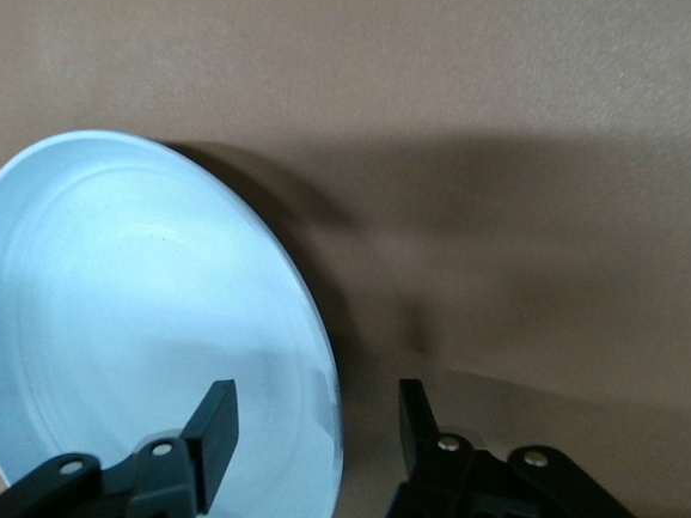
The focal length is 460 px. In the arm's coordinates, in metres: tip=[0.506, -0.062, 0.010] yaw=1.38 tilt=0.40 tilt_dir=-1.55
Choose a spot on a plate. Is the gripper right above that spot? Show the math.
Plate: at (124, 284)
Going straight down, the gripper lands at: (325, 390)
Error right in the image ≈ -0.100 m
Error up in the image ≈ 0.029 m
Image right, in the arm's axes = (cos(yaw), sin(yaw)) = (cos(1.38), sin(1.38)) = (0.190, 0.982)
Image up, in the arm's axes = (-sin(yaw), cos(yaw)) = (-0.982, 0.190)
Move = error right × image right + error up × image up = -0.100 × (0.190, 0.982) + 0.029 × (-0.982, 0.190) = (-0.047, -0.093) m
Target = tip + move = (0.506, -0.062) + (-0.047, -0.093) = (0.459, -0.155) m
Length of the move = √((-0.047)² + (-0.093)²) = 0.104 m
Lined up (within 0.02 m)? 0.104 ≥ 0.02, so no
